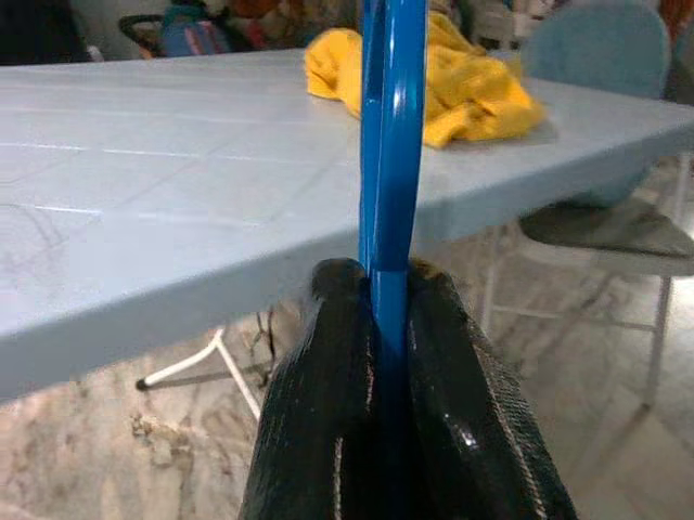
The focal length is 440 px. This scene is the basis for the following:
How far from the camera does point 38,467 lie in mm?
880

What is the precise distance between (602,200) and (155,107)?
95.4 cm

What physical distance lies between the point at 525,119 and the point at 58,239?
0.373 m

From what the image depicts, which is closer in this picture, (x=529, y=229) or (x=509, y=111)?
(x=509, y=111)

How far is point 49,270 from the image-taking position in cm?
21.3

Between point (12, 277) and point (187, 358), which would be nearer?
point (12, 277)

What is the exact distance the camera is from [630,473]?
880 mm

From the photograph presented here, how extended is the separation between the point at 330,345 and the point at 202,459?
95.3 centimetres

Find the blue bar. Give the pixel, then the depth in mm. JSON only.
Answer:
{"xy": [388, 161], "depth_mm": 75}

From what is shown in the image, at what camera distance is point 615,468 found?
889 millimetres

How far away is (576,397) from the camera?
1033 millimetres

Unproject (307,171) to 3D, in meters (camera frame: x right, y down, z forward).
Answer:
(-0.034, -0.067, 0.328)

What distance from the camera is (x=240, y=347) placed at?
1.100 m

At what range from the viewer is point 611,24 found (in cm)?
94.2

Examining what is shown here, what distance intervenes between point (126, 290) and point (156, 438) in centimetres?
85.2

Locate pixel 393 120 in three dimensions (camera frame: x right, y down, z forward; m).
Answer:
(0.007, -0.024, 0.074)

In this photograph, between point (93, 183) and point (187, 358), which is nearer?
point (93, 183)

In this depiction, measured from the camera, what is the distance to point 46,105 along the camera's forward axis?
0.498 metres
